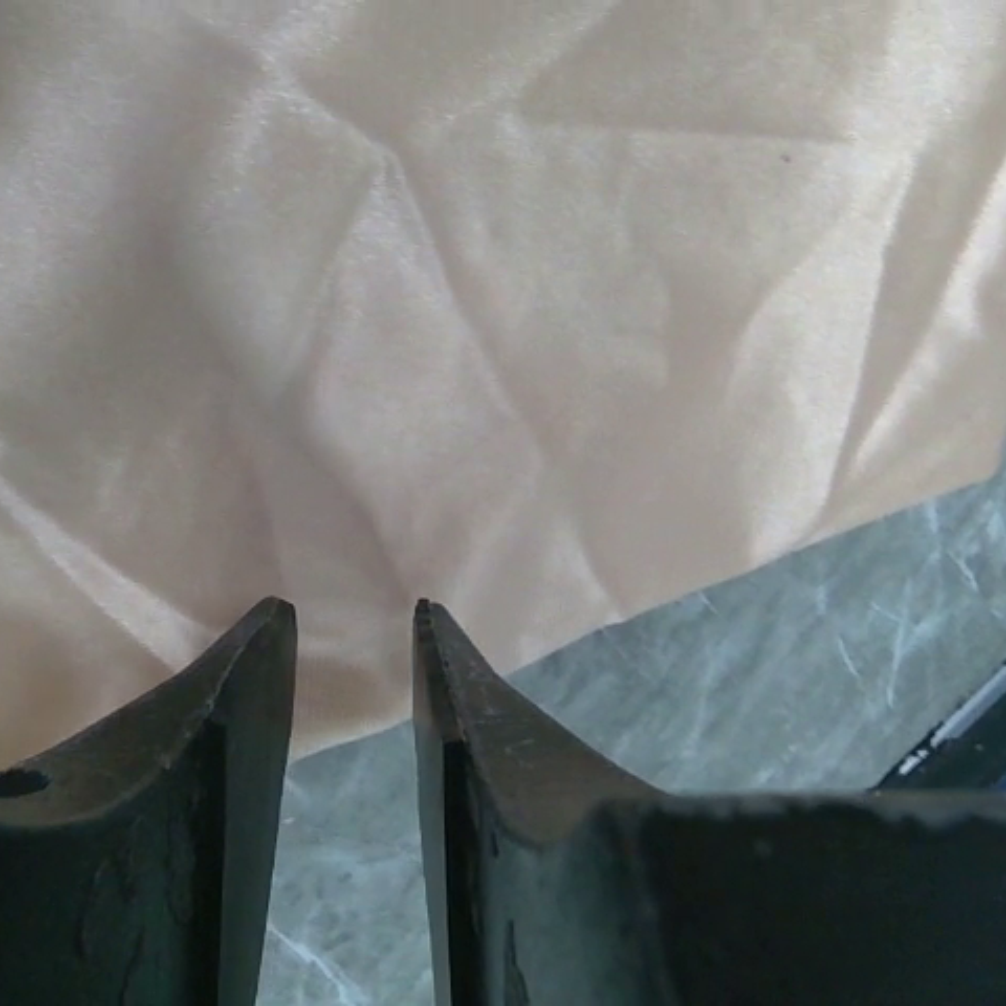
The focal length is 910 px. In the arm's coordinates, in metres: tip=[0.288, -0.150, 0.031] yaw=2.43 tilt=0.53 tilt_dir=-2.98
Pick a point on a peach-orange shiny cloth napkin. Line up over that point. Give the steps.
Peach-orange shiny cloth napkin: at (183, 304)
Where the gripper would land: (313, 549)
Error right in the picture ≈ -0.019 m
Error up in the picture ≈ 0.048 m
Picture right, in the arm's axes = (cos(yaw), sin(yaw)) = (cos(2.43), sin(2.43)) = (-0.757, 0.653)
Picture up, in the arm's axes = (-sin(yaw), cos(yaw)) = (-0.653, -0.757)
Move = error right × picture right + error up × picture up = -0.019 × (-0.757, 0.653) + 0.048 × (-0.653, -0.757) = (-0.017, -0.049) m
New position = tip + move = (0.288, -0.150) + (-0.017, -0.049) = (0.271, -0.199) m
Distance to move = √((-0.017)² + (-0.049)²) = 0.052 m
Lined up before the move (within 0.02 m)? 0.052 ≥ 0.02, so no
